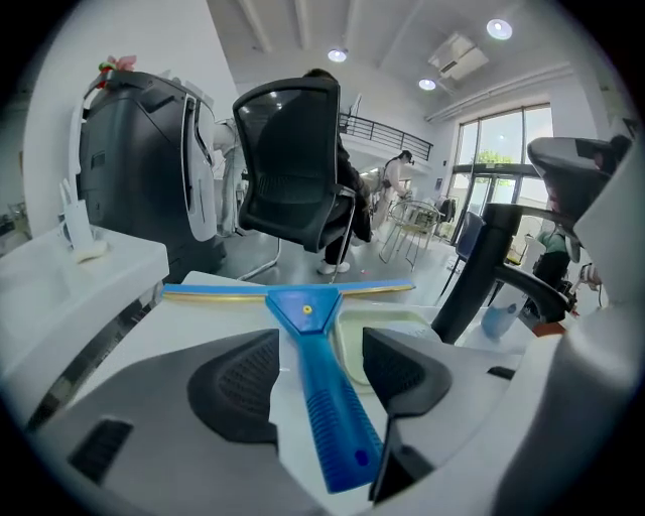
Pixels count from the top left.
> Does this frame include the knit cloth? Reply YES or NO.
NO.
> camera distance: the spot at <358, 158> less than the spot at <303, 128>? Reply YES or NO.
NO.
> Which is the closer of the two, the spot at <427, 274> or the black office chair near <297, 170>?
black office chair near <297, 170>
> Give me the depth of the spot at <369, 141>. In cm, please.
484.6
